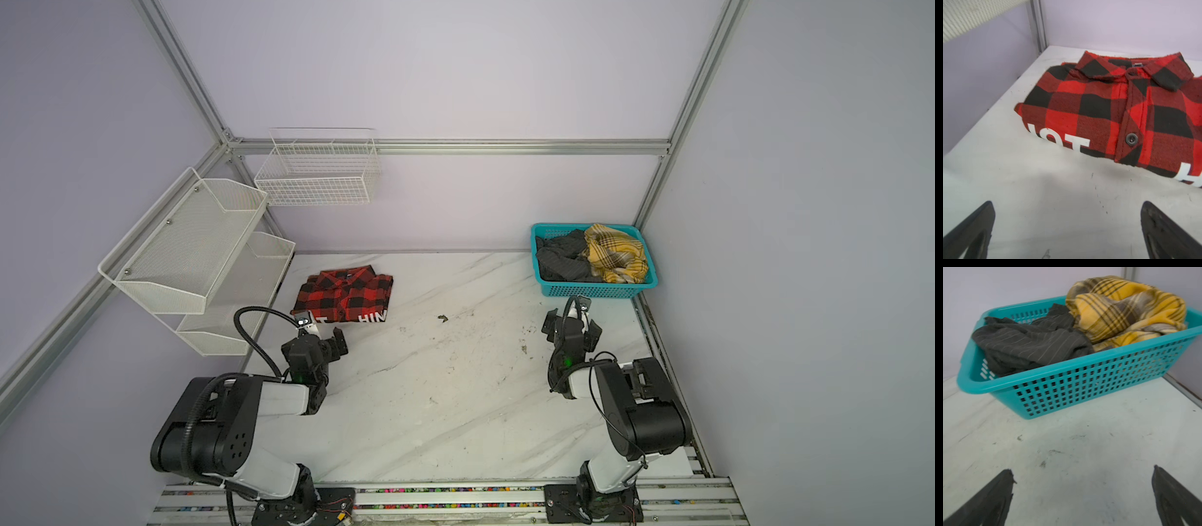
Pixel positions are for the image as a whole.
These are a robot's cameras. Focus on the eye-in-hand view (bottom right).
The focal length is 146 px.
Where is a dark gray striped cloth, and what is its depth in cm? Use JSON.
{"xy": [1032, 343], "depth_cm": 21.7}
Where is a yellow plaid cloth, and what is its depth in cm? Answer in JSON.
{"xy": [1126, 307], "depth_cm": 24.9}
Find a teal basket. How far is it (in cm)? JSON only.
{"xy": [1032, 374], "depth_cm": 15.7}
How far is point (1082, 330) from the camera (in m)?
0.259
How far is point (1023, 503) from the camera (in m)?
0.166
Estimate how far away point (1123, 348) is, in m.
0.182
